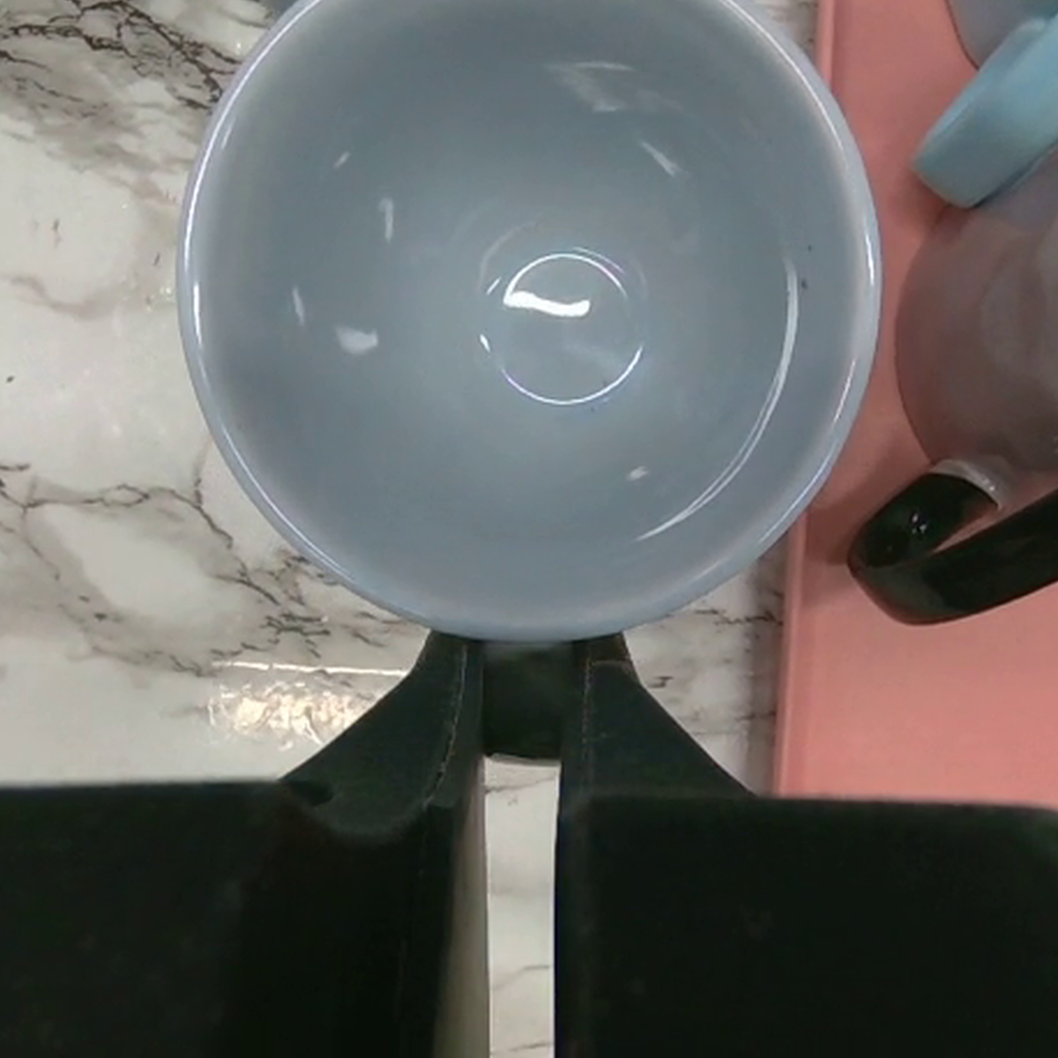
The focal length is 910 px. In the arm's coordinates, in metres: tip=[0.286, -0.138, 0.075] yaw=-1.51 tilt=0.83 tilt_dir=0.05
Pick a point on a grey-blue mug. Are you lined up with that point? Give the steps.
Grey-blue mug: at (530, 322)
Where the gripper would land if lowered vertically: (548, 585)
Offset right in the image: about -0.002 m
Offset up in the image: about 0.050 m
Image right, in the arm's axes = (cos(yaw), sin(yaw)) = (cos(-1.51), sin(-1.51)) = (0.061, -0.998)
Image up, in the arm's axes = (-sin(yaw), cos(yaw)) = (0.998, 0.061)
Move = offset right * image right + offset up * image up = -0.002 * (0.061, -0.998) + 0.050 * (0.998, 0.061) = (0.050, 0.005) m
New position = tip + move = (0.286, -0.138) + (0.050, 0.005) = (0.336, -0.133) m
Length of the move = sqrt(0.050^2 + 0.005^2) = 0.050 m
Lined up (within 0.02 m)? 0.050 >= 0.02, so no
